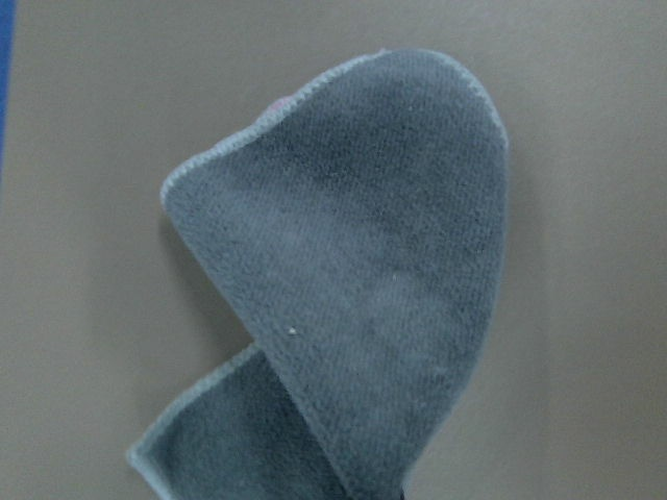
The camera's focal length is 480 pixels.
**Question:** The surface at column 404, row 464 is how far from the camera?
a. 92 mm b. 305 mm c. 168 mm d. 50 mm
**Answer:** c

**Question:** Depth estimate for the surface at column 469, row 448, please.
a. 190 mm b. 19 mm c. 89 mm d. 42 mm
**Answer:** a

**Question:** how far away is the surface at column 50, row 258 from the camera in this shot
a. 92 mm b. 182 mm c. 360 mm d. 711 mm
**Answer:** b

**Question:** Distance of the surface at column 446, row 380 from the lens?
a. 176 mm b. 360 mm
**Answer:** a

